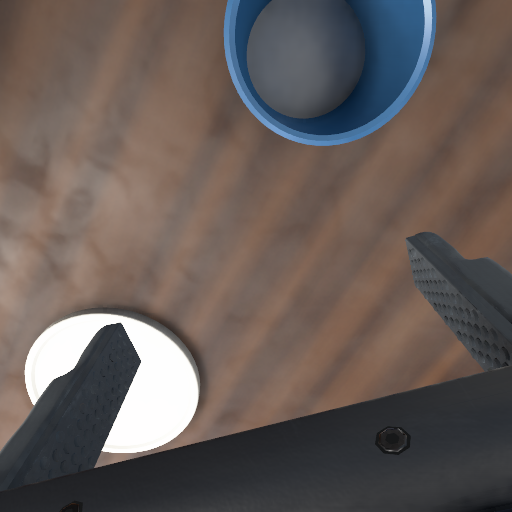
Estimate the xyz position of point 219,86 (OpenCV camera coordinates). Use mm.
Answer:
(-21, -97, 231)

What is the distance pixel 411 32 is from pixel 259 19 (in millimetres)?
90

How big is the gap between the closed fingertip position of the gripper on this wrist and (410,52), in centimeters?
11.2

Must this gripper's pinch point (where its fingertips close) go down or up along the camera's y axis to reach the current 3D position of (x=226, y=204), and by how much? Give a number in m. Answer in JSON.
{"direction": "up", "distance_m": 0.051}

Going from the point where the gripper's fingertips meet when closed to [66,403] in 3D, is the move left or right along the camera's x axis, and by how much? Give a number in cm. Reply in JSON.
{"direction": "left", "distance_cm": 5.8}

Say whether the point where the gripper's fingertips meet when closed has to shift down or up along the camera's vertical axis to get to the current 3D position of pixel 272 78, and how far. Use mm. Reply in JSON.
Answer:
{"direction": "up", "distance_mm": 116}

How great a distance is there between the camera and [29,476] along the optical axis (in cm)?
9.5

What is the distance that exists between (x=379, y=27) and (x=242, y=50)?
6.5 cm

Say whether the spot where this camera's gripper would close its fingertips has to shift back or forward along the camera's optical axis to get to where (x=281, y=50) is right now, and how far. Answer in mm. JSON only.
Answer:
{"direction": "forward", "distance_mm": 63}

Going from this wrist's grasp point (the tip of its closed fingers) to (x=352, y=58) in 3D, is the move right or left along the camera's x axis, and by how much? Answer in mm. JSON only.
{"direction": "right", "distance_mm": 49}

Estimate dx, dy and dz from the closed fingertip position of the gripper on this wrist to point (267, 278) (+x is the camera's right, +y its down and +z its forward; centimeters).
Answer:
(0.5, -0.3, 12.0)

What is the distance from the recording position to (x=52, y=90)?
0.232 m

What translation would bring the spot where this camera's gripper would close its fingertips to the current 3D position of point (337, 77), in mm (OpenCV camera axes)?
(42, -116, 68)

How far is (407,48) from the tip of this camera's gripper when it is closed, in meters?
0.115

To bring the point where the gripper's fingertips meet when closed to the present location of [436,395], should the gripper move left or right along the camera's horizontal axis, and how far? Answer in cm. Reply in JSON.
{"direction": "right", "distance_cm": 2.4}

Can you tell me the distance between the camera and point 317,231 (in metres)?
0.263

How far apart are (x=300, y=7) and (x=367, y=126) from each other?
0.098 m

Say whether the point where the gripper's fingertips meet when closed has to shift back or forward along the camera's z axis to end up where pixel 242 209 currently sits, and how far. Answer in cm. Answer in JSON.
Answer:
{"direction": "forward", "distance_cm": 10.3}

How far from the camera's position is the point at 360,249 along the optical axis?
0.876 feet

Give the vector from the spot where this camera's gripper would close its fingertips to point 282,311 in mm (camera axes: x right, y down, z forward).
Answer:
(15, 21, 130)
